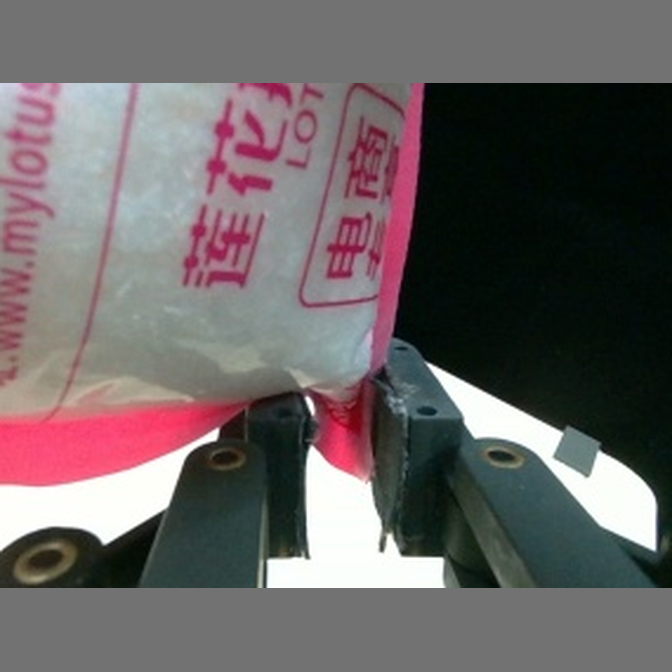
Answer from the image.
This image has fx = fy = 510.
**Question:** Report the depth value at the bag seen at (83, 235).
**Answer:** 5.3cm

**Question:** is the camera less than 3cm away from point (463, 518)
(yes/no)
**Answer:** No

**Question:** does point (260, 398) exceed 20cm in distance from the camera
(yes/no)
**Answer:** No

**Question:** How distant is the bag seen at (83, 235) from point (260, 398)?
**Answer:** 3.9cm

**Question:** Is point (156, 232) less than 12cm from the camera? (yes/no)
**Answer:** Yes

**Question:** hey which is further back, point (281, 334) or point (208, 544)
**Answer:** Point (281, 334)

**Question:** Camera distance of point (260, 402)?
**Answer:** 8.2cm

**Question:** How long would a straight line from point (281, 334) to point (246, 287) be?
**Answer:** 1.1cm

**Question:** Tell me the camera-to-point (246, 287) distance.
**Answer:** 6.8cm

